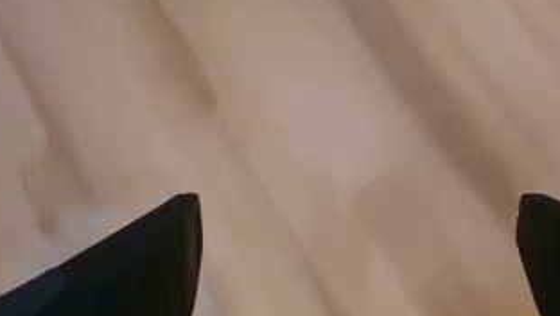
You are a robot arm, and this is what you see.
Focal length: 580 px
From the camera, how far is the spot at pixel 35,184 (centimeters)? 47.9 cm
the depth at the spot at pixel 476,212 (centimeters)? 36.0 cm
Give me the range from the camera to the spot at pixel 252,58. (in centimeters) 40.9 cm
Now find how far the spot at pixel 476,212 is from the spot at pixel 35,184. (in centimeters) 34.1 cm
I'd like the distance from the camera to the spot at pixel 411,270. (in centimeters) 37.6 cm
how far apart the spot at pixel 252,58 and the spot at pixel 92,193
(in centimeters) 16.6 cm
